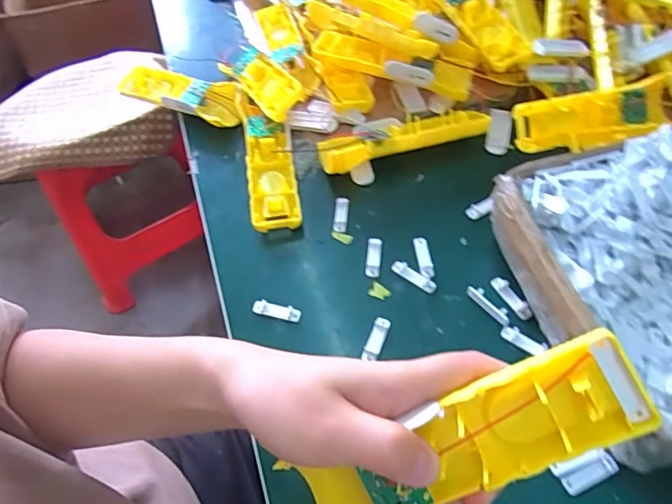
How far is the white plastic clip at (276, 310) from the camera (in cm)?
40.9
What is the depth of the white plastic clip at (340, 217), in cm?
46.9
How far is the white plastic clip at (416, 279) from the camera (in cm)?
42.3
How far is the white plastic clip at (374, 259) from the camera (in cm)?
43.7
